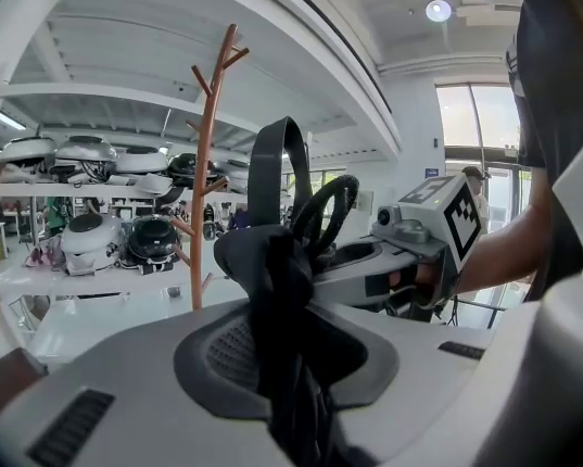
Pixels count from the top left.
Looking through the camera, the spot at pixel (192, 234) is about forty-two centimetres away.
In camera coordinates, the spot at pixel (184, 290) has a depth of one hundred twenty-eight centimetres.
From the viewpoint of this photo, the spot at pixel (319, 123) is two hundred eighty centimetres away.
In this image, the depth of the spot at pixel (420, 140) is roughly three hundred fifteen centimetres.
